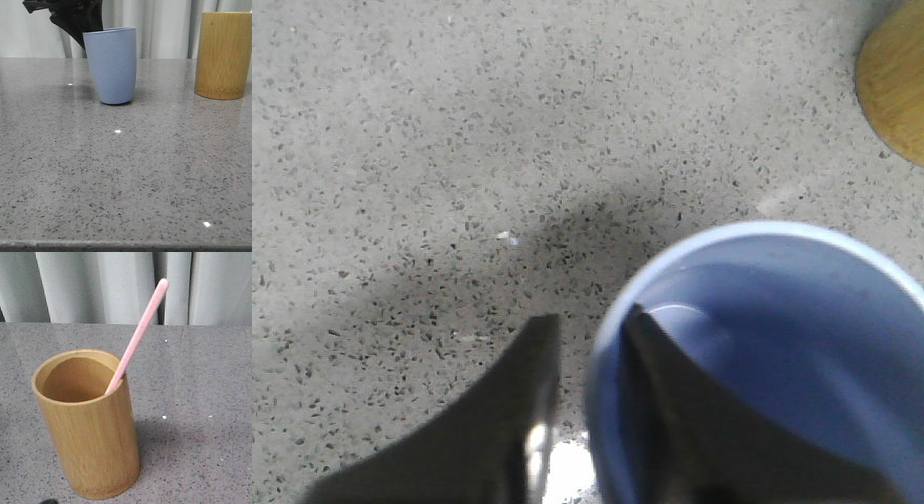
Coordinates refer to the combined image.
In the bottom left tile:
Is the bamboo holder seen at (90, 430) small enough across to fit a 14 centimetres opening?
yes

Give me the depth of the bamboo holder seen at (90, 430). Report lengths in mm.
313 millimetres

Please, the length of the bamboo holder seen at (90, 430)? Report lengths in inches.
5.8 inches

